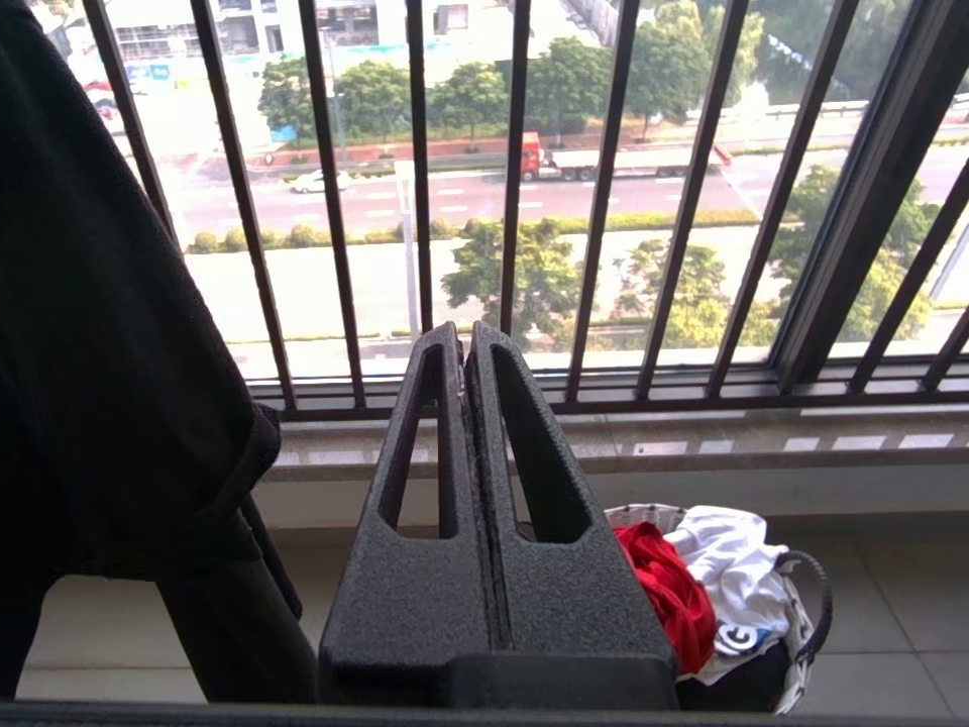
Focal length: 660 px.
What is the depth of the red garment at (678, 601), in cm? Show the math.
Actual size ≈ 19.4 cm
Edges: (641, 522), (706, 659)
Size in the image = √((706 − 641)² + (659 − 522)²) = 152 px
Distance = focal length × actual size / size in the image = 660 × 19.4 / 152 = 84.2 cm
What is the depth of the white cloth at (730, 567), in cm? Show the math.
Actual size ≈ 20.7 cm
Edges: (718, 507), (750, 659)
Size in the image = √((750 − 718)² + (659 − 507)²) = 155 px
Distance = focal length × actual size / size in the image = 660 × 20.7 / 155 = 88.1 cm
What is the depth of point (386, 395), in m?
1.19
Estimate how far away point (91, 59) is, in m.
0.79
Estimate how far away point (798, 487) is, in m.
1.18
